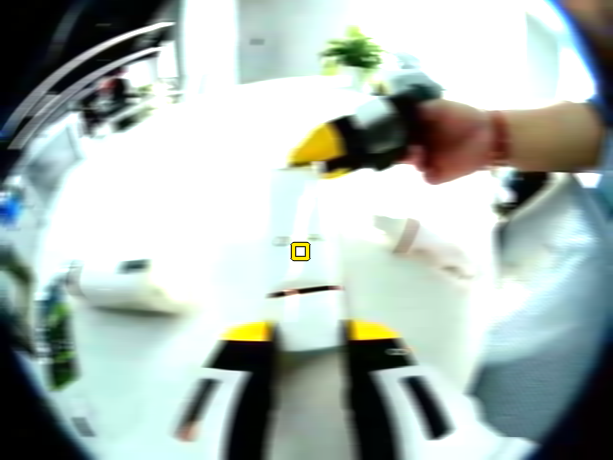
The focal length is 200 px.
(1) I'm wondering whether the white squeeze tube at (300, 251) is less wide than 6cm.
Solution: Yes.
